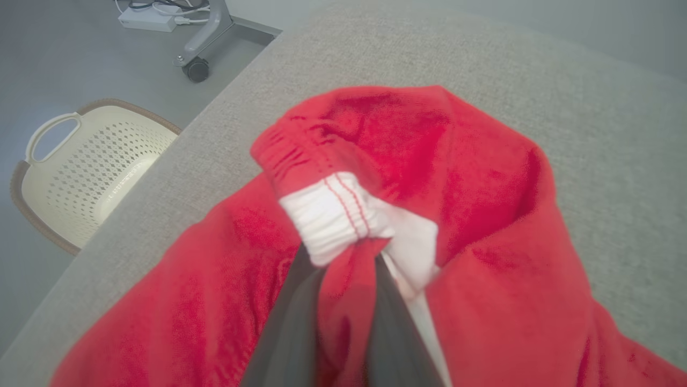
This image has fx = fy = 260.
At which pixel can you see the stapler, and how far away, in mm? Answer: No stapler in view, so I can't say.
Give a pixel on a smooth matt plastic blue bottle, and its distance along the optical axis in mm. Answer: I can't tell, because I don't see any smooth matt plastic blue bottle.
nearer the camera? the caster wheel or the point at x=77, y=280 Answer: The point at x=77, y=280.
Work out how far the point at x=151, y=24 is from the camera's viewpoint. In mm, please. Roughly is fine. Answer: 821mm.
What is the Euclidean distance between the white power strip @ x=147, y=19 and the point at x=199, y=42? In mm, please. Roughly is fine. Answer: 342mm.
